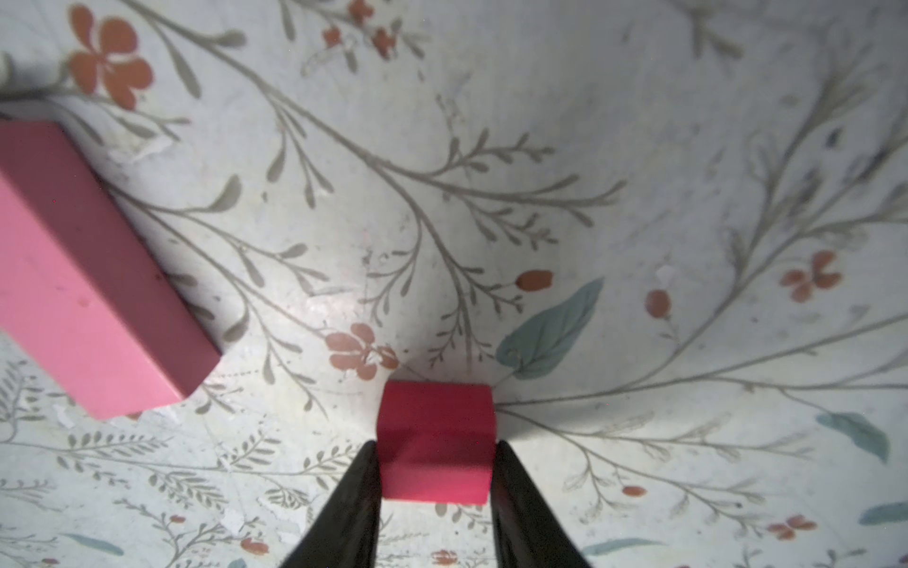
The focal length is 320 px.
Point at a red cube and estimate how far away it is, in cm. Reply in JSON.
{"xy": [436, 419], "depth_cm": 8.3}
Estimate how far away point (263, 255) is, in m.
0.08
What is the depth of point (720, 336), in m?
0.08
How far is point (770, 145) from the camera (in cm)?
6.1
